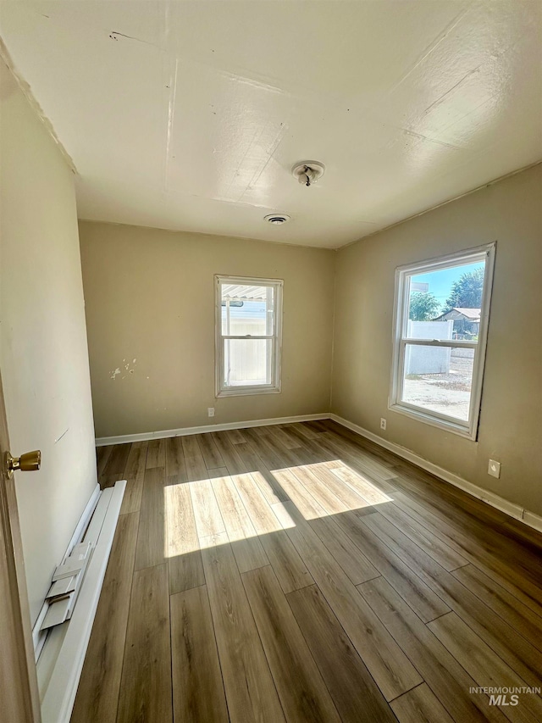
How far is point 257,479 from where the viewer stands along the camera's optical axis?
252 centimetres

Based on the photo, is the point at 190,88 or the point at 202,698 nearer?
the point at 202,698

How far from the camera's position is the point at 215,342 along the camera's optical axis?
11.6 feet

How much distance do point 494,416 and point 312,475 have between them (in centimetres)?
154

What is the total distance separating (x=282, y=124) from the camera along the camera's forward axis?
4.98 feet

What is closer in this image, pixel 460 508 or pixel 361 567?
pixel 361 567

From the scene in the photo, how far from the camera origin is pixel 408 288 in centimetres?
295

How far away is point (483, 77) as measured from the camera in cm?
123

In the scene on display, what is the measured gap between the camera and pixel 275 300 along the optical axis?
3799 millimetres

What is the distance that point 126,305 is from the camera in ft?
10.3

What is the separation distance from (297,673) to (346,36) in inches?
97.6

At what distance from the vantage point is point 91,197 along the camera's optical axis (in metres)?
2.43

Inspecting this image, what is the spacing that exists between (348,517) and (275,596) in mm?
807

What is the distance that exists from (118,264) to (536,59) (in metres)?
3.37

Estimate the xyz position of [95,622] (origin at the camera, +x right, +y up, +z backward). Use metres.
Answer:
(-0.81, -1.20, -1.28)

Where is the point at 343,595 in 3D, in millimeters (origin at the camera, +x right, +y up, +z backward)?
(371, -1196, -1431)

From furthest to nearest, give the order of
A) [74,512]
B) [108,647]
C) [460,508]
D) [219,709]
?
[460,508], [74,512], [108,647], [219,709]

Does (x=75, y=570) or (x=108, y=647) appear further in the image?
(x=75, y=570)

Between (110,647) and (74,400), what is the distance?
1285 mm

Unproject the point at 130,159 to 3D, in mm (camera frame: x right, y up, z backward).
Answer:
(-930, 1337, -1854)

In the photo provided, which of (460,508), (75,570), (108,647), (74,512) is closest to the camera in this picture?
(108,647)

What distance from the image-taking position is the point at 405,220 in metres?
2.84

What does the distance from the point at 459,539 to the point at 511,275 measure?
184 cm
